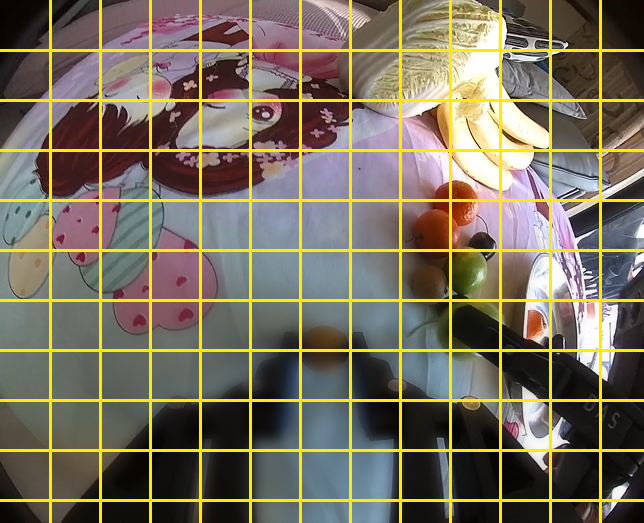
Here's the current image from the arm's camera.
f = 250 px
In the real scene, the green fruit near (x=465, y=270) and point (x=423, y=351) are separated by 6.4 cm, point to point.
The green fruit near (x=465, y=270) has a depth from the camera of 14.8 cm.
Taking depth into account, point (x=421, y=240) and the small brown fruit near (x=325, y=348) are 10.7 cm apart.
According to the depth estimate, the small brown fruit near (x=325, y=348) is 11.2 cm from the camera.
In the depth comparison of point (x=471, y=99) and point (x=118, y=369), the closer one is point (x=118, y=369).
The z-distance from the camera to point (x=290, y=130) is 16.9 cm.
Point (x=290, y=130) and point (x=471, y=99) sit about 16.2 cm from each other.
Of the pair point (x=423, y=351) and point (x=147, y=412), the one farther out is point (x=423, y=351).
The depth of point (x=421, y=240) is 16.7 cm.
